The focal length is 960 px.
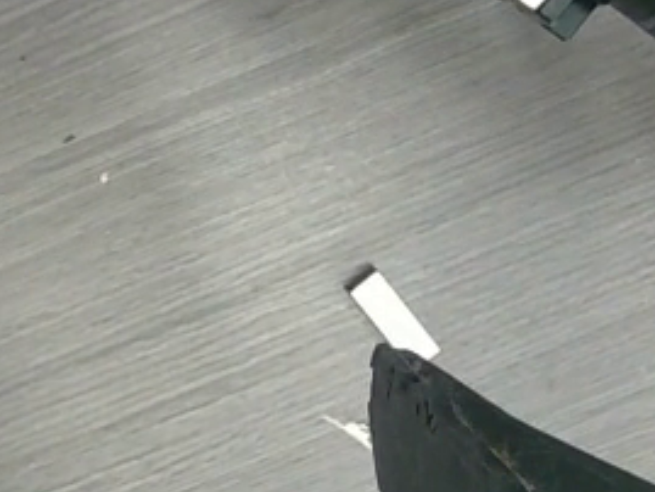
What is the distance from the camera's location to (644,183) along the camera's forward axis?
34.9cm

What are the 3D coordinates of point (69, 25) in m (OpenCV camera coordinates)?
(-0.084, -0.072, 0.304)

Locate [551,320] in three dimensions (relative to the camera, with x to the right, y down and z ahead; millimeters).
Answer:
(78, 26, 351)

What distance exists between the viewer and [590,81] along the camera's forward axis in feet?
1.11

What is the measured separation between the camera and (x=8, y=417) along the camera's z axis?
0.32 meters

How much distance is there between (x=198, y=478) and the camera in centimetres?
33.8

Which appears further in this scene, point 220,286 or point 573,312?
point 573,312

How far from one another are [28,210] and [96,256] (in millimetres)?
28

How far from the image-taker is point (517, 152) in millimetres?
339

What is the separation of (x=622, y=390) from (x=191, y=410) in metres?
0.15

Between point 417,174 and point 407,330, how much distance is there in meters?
0.05

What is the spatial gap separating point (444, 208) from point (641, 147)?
0.234ft

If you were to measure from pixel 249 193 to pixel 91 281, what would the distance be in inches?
2.43

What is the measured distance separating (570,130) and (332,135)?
82 millimetres

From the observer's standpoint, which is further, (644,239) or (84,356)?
(644,239)

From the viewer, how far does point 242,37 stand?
0.32m

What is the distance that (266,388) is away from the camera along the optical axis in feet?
1.11

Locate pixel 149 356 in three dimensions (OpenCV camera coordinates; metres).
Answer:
(-0.062, 0.038, 0.328)

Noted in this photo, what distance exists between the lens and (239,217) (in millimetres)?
325

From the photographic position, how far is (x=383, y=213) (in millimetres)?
334
